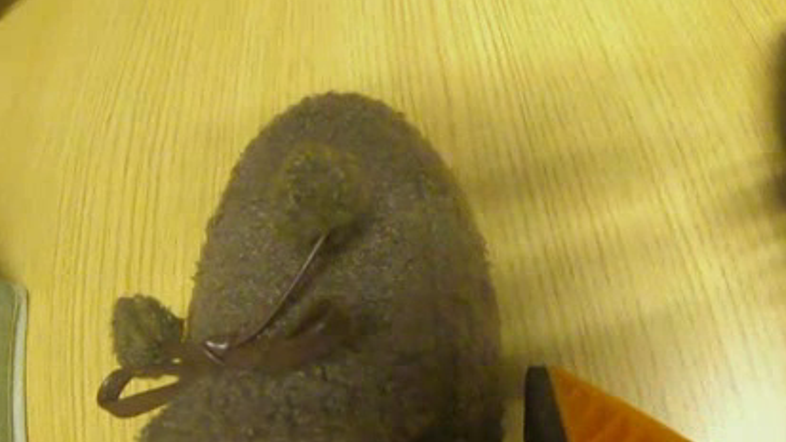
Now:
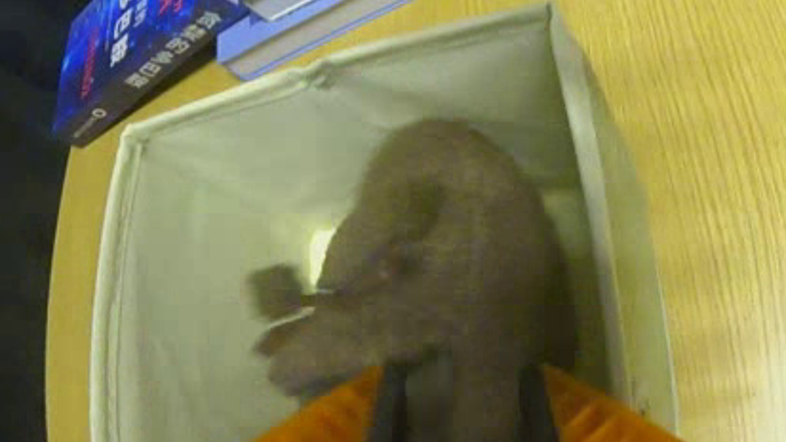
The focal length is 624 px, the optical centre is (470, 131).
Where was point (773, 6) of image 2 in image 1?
[233, 65]
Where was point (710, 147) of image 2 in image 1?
[95, 249]
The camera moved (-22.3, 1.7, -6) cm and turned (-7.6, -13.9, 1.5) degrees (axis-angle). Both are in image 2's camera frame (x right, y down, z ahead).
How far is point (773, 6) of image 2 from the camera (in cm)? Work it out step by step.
In image 1: (233, 65)
Lens distortion: too large to triangulate
Depth: about 33.7 cm
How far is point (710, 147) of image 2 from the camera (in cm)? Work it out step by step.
In image 1: (95, 249)
Lens distortion: too large to triangulate
Depth: about 31.7 cm
